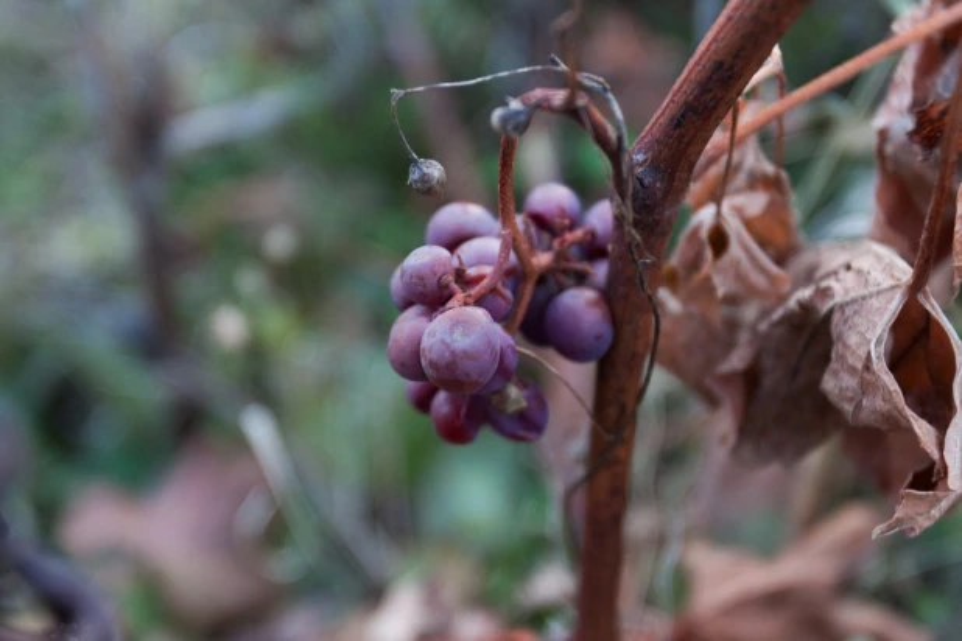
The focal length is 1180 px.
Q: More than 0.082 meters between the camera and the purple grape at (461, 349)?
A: yep
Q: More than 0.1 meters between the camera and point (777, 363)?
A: yep
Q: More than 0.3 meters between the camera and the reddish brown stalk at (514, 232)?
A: nope
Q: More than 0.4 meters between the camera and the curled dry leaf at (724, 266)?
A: nope
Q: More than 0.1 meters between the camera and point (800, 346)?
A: yep
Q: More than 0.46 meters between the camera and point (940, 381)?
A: nope
